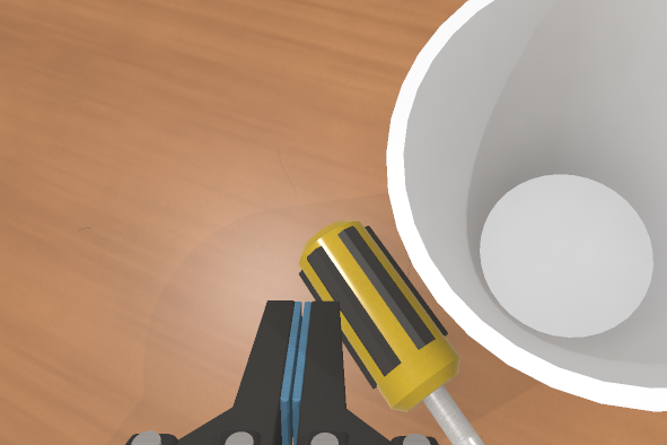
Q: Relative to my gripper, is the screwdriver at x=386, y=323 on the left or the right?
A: Right.
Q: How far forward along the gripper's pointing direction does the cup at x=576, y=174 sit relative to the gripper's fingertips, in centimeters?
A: About 4.8 centimeters.
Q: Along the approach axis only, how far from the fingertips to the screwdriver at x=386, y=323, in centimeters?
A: The screwdriver at x=386, y=323 is 1.3 centimeters ahead.
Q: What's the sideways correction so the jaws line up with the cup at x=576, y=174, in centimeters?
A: Probably 7.9 centimeters right.
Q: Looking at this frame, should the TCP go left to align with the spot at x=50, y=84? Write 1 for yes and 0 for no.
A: 1
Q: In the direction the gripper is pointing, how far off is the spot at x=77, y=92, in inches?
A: Around 4.5 inches forward.
